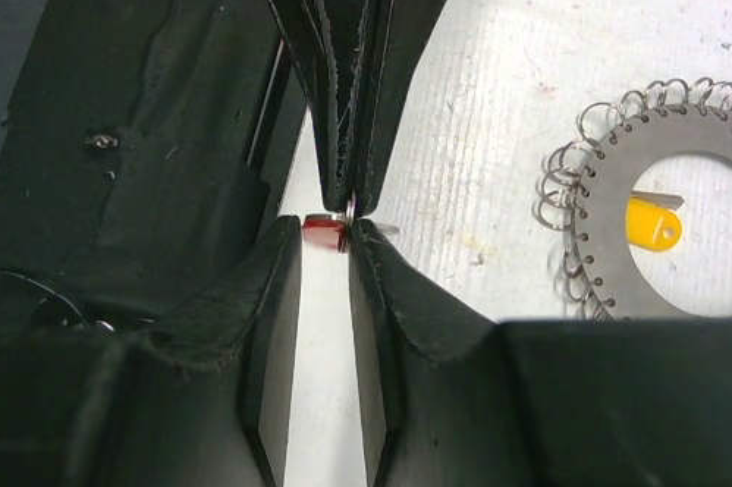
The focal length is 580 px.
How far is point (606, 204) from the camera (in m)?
0.295
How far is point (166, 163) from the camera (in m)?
0.305
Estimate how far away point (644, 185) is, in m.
0.305
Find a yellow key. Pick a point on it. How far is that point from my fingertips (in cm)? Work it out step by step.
Where the fingertips would meet: at (321, 232), depth ≈ 14.9 cm
Yellow key: at (653, 228), depth ≈ 29.7 cm
Ahead = object depth - fingertip depth = 29.7 - 14.9 = 14.8 cm
Right of the fingertips ≈ 16.9 cm
Down from the fingertips ≈ 1.7 cm
Straight-line distance = sqrt(ahead^2 + right^2 + down^2) = sqrt(14.8^2 + 16.9^2 + 1.7^2) = 22.5 cm
